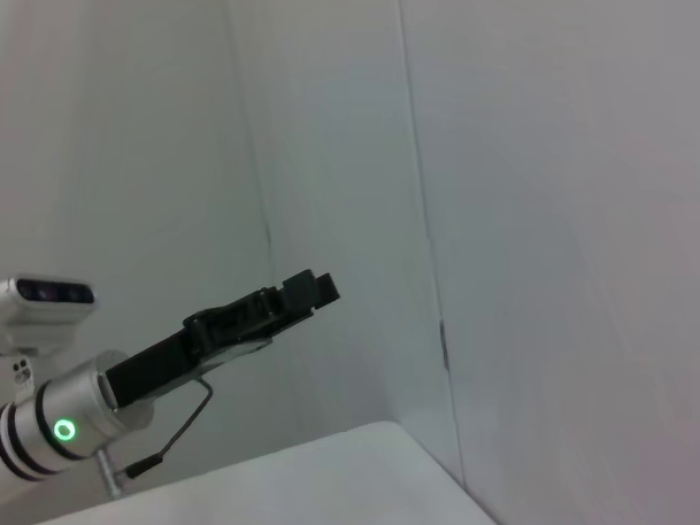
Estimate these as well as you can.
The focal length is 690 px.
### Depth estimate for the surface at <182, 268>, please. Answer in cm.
103.8 cm

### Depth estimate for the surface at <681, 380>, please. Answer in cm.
34.3 cm

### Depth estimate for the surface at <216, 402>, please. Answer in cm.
111.7 cm

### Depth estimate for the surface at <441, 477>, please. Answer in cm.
65.7 cm

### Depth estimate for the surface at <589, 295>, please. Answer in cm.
39.4 cm

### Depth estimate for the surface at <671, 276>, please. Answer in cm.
33.4 cm

